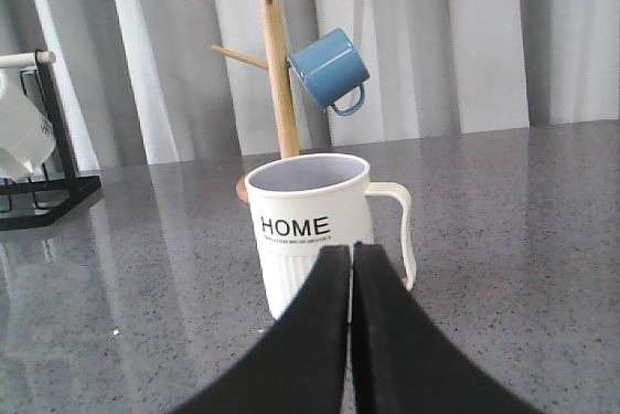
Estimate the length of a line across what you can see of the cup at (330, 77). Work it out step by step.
True span ≈ 6.8 cm
Opposite edges: (309, 92), (361, 58)
Span in pixels = sqrt((361 - 309)^2 + (92 - 58)^2) = 62 px
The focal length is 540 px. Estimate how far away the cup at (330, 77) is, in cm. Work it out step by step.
Distance from the camera = focal length * true span / span in pixels = 540 * 6.8 / 62 = 59.2 cm
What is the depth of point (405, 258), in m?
0.347
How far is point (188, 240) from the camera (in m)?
0.512
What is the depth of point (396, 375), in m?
0.067
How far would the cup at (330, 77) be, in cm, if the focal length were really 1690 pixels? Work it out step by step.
Distance from the camera = focal length * true span / span in pixels = 1690 * 6.8 / 62 = 185.4 cm
